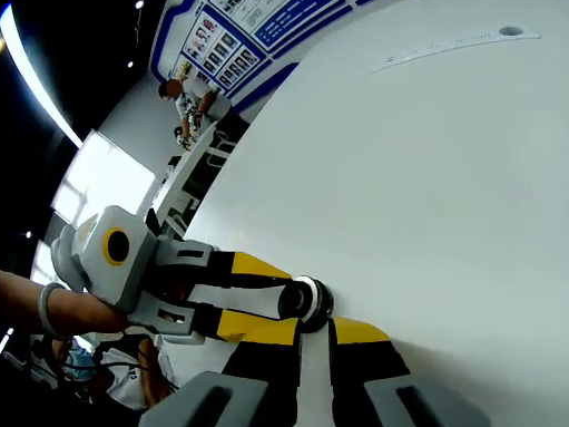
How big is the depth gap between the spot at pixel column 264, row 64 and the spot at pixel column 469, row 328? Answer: 230.5 cm
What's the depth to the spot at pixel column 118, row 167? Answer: 324.9 cm
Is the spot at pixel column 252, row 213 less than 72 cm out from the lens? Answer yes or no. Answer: yes
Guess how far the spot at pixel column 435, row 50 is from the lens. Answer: 22.5 cm
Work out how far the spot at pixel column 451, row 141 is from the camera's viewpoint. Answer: 15.2 cm
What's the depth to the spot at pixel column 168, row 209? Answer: 182.3 cm
